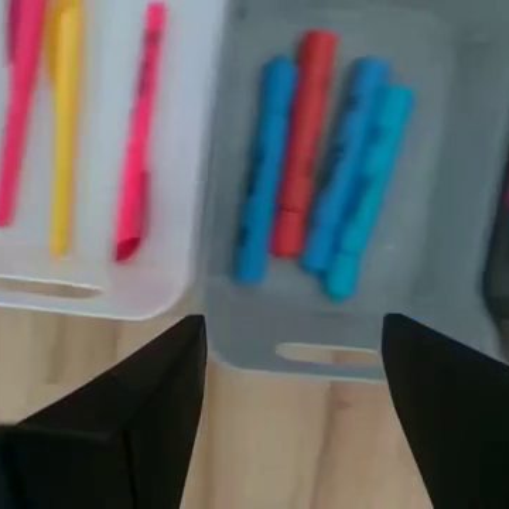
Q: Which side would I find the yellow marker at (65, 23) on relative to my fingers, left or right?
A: left
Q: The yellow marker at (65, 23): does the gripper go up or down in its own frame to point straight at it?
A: up
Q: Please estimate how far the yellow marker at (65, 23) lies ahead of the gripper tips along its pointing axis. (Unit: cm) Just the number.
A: 15.8
